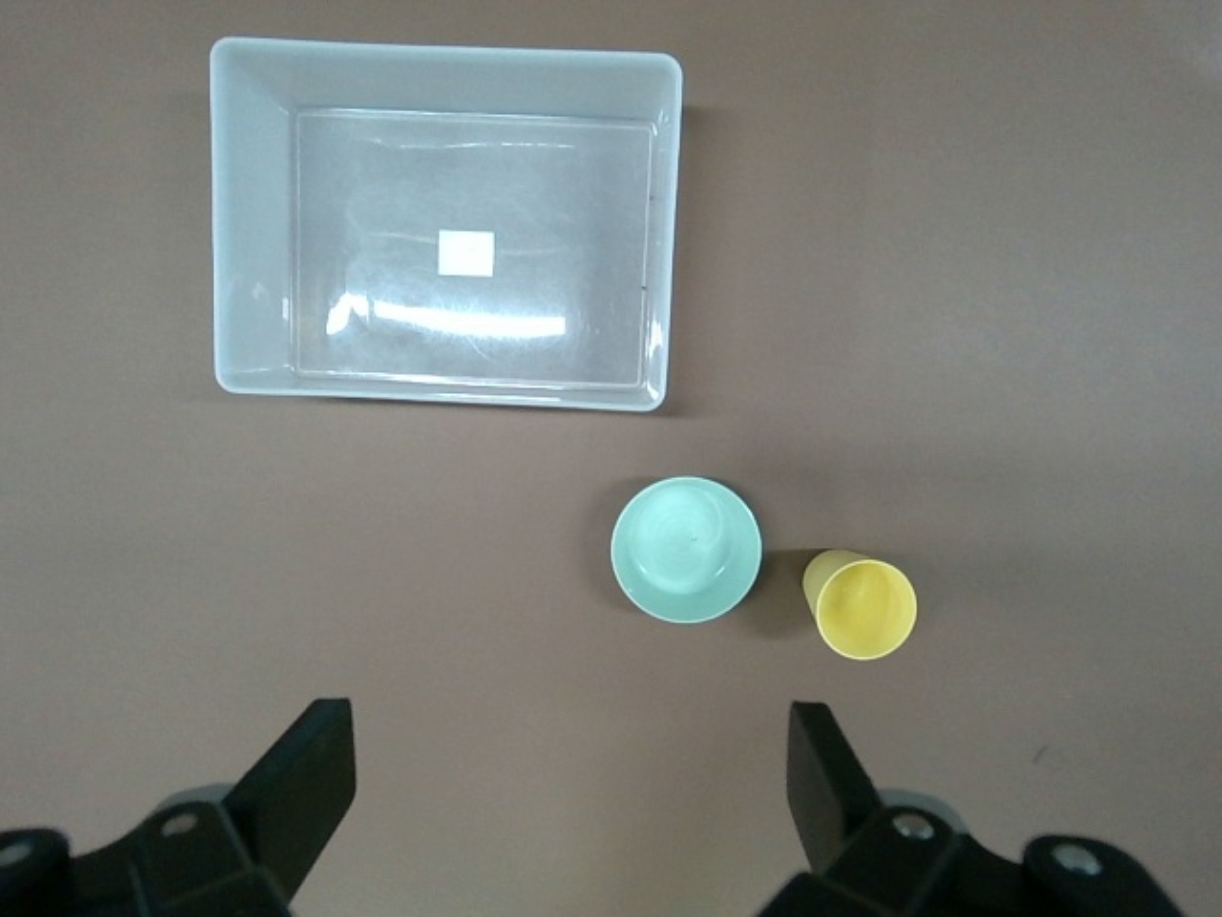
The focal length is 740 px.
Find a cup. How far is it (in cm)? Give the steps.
Location: (860, 597)
Opposite edges: (816, 619), (908, 580)
Span in pixels = √((908 - 816)² + (619 - 580)²) = 100 px
Real span ≈ 7.5 cm
Depth = focal length × real span / span in pixels = 740 × 7.5 / 100 = 55.5 cm
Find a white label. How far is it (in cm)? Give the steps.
Location: (464, 253)
Opposite edges: (440, 253), (493, 253)
Span in pixels = 493 - 440 = 53 px
Real span ≈ 4.4 cm
Depth = focal length × real span / span in pixels = 740 × 4.4 / 53 = 61.4 cm
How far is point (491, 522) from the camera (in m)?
0.633
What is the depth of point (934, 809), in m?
0.660
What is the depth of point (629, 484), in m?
0.629
